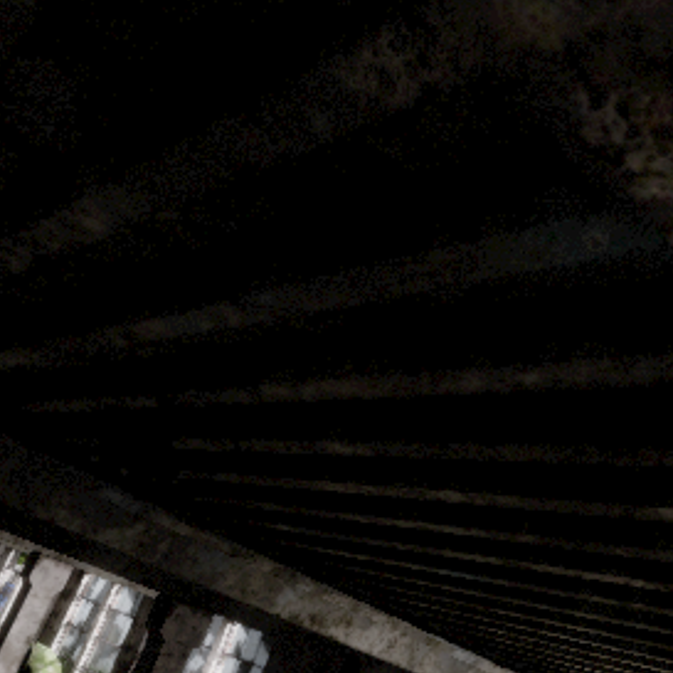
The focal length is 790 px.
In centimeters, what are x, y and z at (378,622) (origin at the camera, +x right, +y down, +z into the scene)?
(43, 281, 770)

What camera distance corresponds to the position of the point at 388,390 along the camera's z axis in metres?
2.67

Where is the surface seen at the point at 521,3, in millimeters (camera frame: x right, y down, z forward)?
(101, -181, 426)

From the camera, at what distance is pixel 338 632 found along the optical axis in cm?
750

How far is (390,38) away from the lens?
49.5 inches

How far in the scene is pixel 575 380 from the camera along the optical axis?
2107 mm

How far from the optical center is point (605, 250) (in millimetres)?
1547

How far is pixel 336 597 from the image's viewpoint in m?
7.34

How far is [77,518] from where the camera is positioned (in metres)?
6.02

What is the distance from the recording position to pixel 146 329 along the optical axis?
2.98 m

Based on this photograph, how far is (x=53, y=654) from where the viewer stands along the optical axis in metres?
20.1

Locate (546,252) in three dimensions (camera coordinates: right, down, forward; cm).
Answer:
(44, -17, 163)
